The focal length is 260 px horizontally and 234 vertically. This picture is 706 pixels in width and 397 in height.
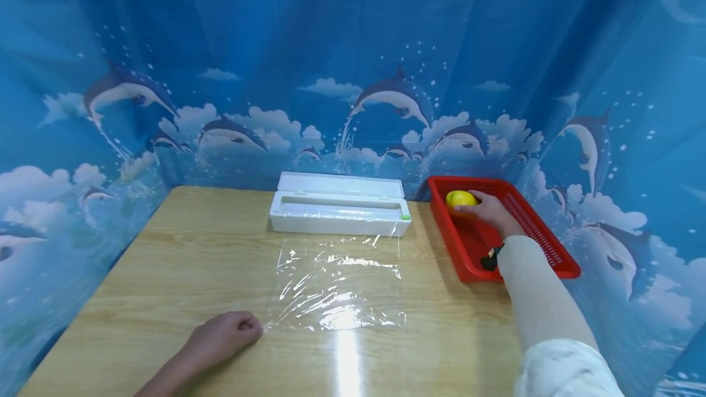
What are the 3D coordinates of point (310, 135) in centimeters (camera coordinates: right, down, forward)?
(-10.7, -17.2, 64.3)

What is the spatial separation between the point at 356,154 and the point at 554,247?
0.543 m

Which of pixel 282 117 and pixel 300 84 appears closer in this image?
pixel 300 84

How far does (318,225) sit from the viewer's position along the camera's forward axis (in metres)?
0.639

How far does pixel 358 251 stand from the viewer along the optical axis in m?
0.651

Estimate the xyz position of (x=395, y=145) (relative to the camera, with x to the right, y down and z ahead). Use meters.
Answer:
(0.107, -0.151, 0.666)

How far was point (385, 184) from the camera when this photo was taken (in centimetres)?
72.8

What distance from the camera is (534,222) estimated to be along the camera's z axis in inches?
27.44

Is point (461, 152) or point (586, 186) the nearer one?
point (586, 186)

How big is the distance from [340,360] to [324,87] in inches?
23.37

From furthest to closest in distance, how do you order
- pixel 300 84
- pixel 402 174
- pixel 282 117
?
pixel 402 174 → pixel 282 117 → pixel 300 84

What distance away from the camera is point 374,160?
2.279ft

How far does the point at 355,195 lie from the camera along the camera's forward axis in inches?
27.06

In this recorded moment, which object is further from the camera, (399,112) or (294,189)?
(294,189)

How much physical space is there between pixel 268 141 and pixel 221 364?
511mm

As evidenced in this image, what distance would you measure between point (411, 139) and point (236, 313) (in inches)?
21.89

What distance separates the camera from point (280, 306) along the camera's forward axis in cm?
52.6

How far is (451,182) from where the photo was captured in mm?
743

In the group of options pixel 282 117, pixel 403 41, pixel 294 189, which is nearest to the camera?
pixel 403 41

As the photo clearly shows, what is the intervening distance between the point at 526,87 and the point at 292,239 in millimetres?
673

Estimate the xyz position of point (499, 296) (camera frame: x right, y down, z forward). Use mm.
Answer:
(333, 247, 600)

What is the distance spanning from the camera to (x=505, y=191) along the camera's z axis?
30.46 inches

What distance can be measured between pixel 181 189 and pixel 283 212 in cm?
33.3
